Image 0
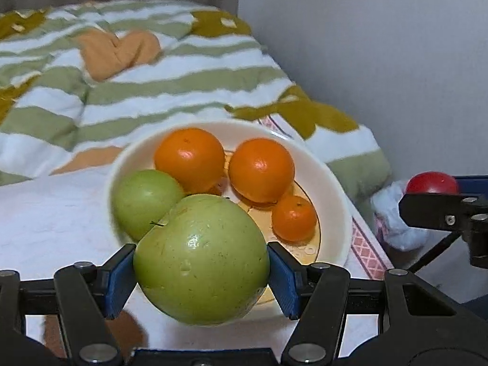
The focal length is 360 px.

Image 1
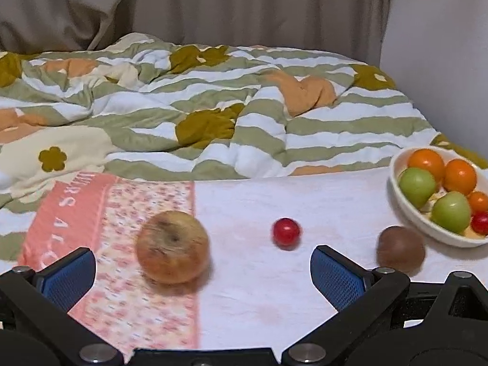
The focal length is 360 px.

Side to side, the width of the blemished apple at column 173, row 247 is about 6.9 cm.
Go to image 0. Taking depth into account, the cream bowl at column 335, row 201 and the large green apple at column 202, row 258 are 20.7 cm apart.
